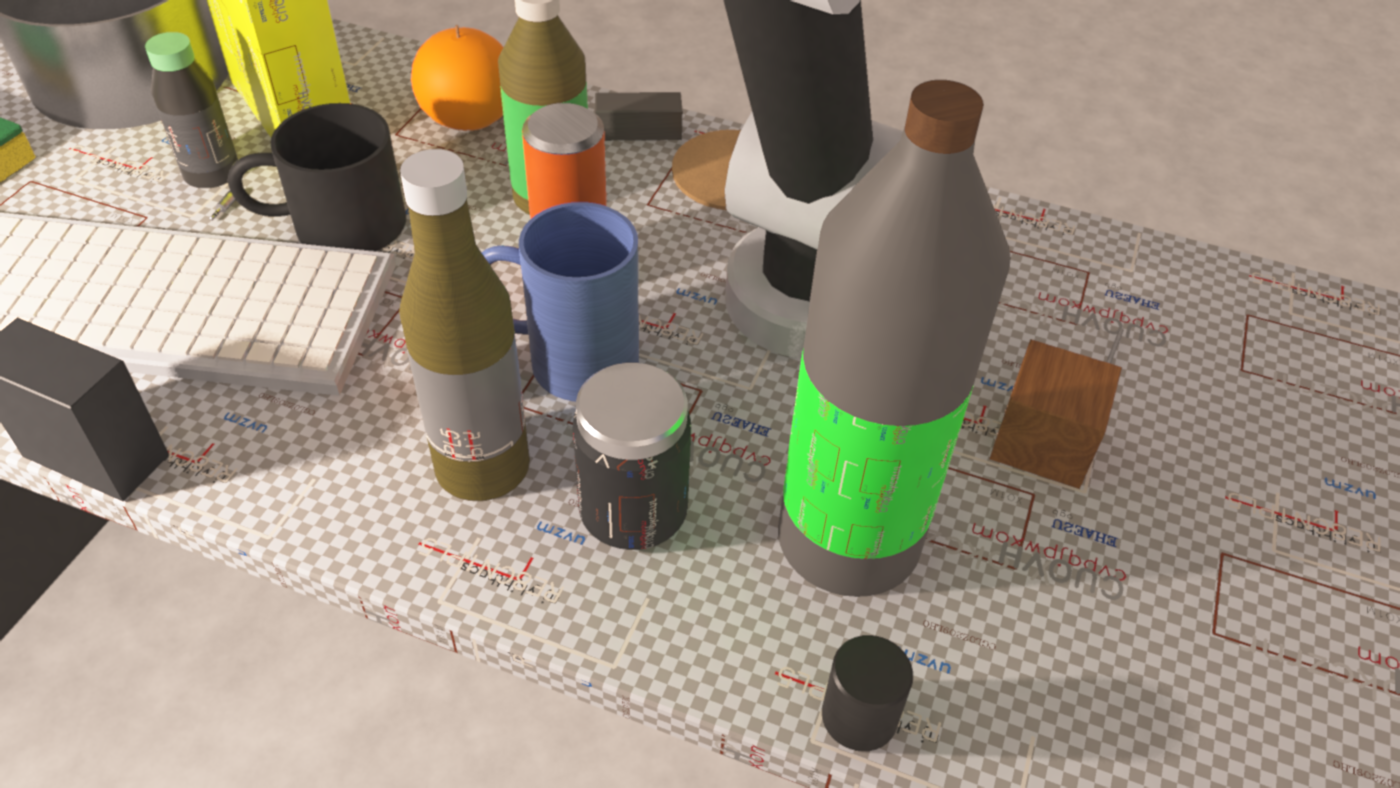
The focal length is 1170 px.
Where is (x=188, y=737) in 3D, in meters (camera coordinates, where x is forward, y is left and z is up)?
(1.410, 0.616, -0.413)

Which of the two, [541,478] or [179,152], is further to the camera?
[179,152]

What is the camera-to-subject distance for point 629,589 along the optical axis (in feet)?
2.242

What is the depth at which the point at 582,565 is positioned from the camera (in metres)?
0.693

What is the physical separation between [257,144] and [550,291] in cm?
38.9

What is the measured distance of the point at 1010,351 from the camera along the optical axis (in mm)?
823

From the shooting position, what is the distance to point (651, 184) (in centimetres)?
93.4

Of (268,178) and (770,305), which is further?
(268,178)

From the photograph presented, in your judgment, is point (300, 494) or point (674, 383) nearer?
point (674, 383)

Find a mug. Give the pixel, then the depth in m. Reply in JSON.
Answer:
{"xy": [576, 308], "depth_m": 0.714}

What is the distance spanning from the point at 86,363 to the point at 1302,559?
0.728 metres

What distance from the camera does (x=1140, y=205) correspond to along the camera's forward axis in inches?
84.65

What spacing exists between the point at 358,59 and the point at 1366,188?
1950 millimetres

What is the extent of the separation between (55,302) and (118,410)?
0.172 metres

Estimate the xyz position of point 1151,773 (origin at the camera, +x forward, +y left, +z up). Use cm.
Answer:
(61.9, -23.8, -20.0)

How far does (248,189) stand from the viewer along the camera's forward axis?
91.3cm

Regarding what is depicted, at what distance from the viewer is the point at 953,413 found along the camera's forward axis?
57.8 centimetres

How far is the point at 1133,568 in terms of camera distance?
70.5 cm
